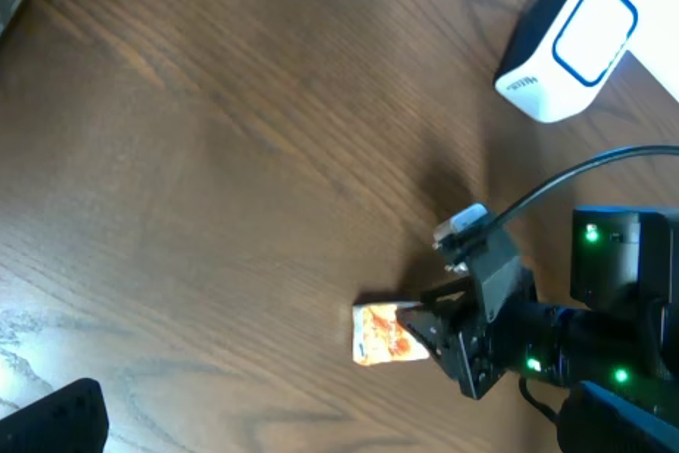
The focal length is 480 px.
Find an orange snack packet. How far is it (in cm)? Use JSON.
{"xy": [382, 341], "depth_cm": 44.1}
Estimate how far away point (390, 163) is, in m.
0.462
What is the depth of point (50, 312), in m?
0.353
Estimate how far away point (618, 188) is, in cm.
59.4
